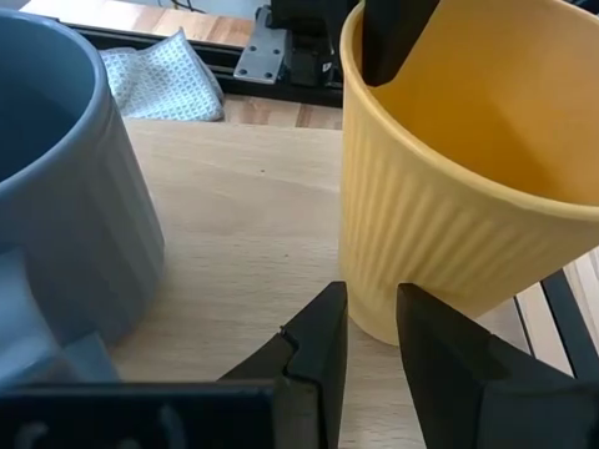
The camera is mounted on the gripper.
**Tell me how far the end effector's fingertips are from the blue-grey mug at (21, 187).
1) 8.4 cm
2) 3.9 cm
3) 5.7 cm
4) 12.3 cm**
1)

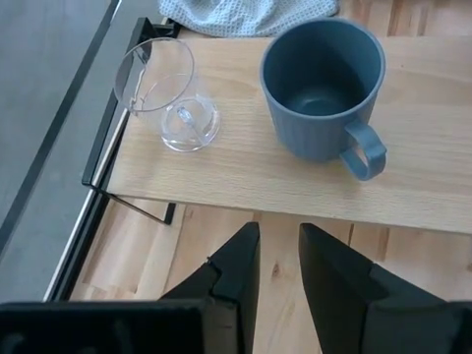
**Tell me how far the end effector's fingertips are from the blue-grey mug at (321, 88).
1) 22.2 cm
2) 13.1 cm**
1)

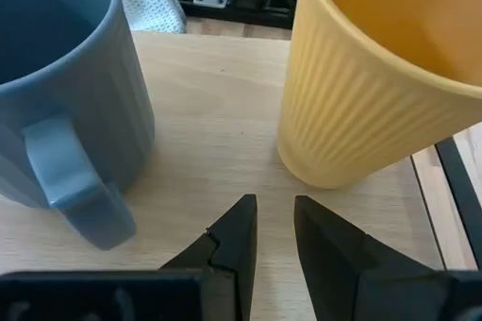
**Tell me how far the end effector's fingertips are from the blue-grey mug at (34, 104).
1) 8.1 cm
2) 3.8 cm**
1)

